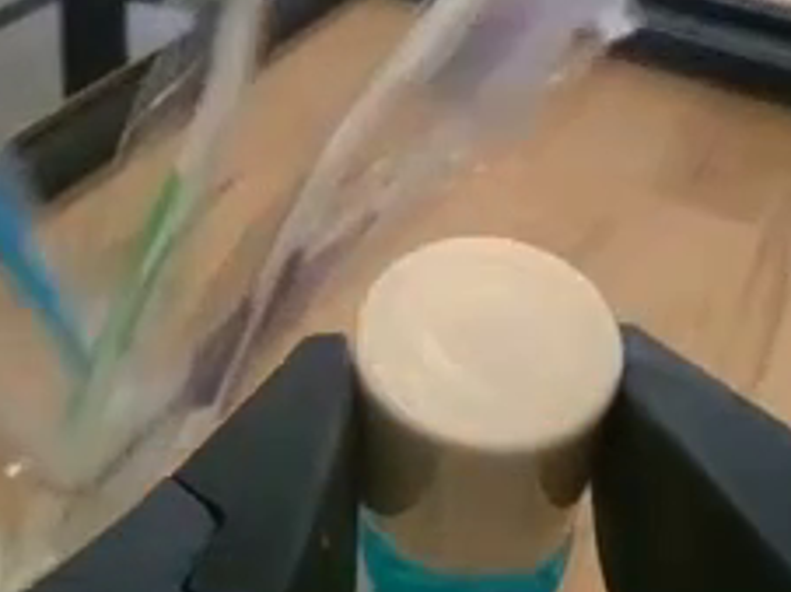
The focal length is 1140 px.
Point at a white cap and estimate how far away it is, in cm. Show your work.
Pixel: (488, 348)
Edges: (488, 239), (488, 569)
Apparent size = 569 - 239 = 330 px
Actual size ≈ 2.7 cm
Distance = focal length × actual size / apparent size = 1140 × 2.7 / 330 = 9.3 cm
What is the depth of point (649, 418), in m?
0.083
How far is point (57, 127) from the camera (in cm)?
43.3
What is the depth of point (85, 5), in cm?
52.0
